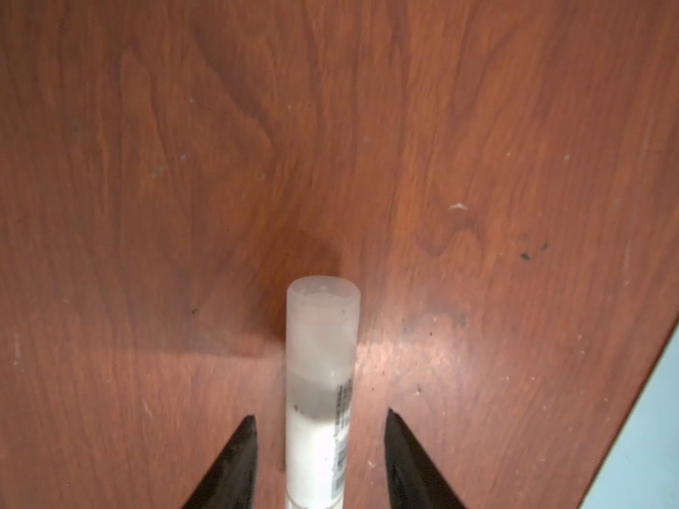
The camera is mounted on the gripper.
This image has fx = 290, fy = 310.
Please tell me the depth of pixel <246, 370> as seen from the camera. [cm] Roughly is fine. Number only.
12
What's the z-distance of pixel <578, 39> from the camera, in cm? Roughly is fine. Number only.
11
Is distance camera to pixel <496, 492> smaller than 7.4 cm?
no
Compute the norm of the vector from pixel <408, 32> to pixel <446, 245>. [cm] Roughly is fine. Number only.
7
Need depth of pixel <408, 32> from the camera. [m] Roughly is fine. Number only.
0.10
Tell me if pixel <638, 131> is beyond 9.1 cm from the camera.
yes
